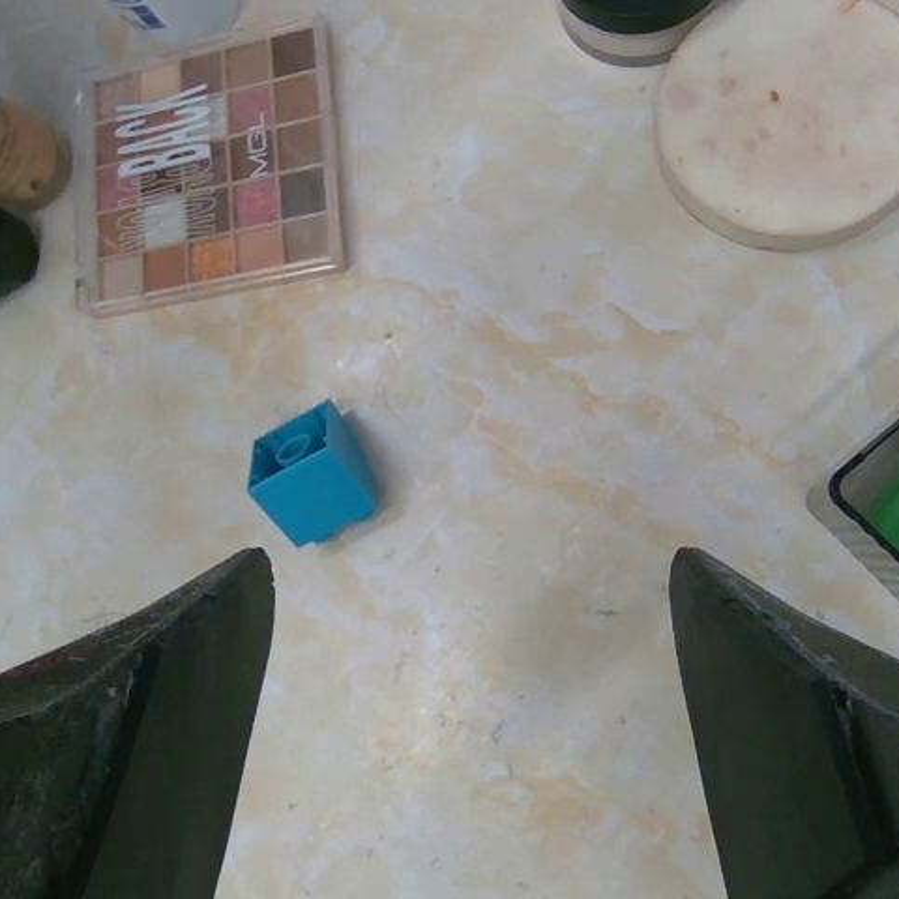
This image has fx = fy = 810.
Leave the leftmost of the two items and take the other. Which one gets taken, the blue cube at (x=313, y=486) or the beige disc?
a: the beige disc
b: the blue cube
a
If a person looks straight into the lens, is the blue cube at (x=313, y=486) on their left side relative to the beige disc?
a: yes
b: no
b
